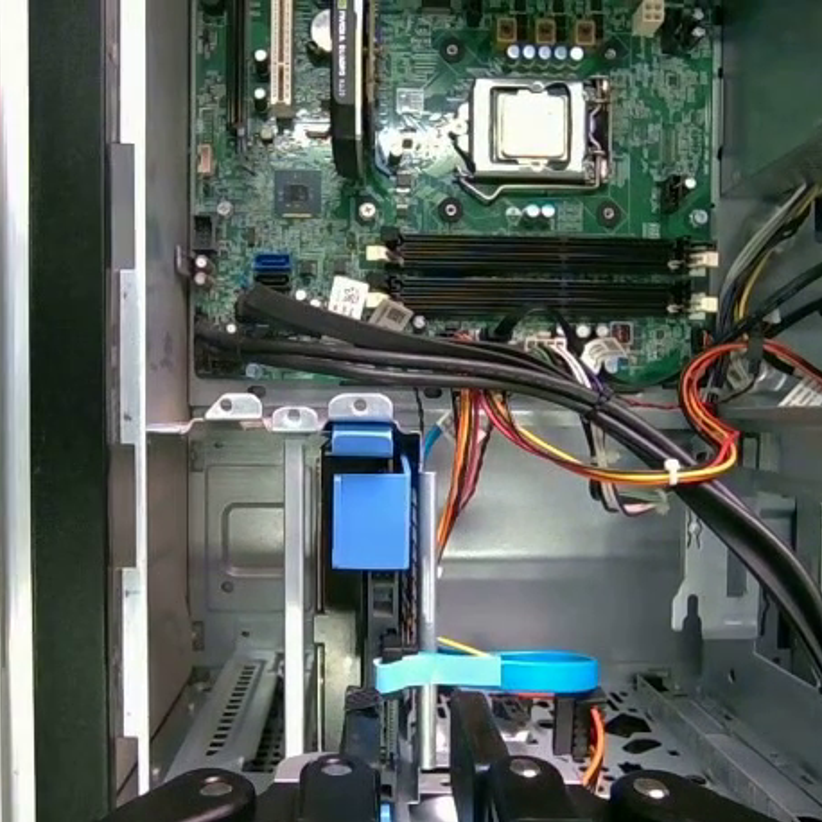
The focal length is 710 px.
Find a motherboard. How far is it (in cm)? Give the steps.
Pixel: (417, 166)
Edges: (192, 184), (711, 192)
Size in the image = sqrt((711 - 192)^2 + (192 - 184)^2) = 519 px
True size: about 24.4 cm
Distance = focal length * true size / size in the image = 710 * 24.4 / 519 = 33.4 cm
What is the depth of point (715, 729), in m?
0.306
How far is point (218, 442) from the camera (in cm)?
34.3
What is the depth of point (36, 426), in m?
0.173
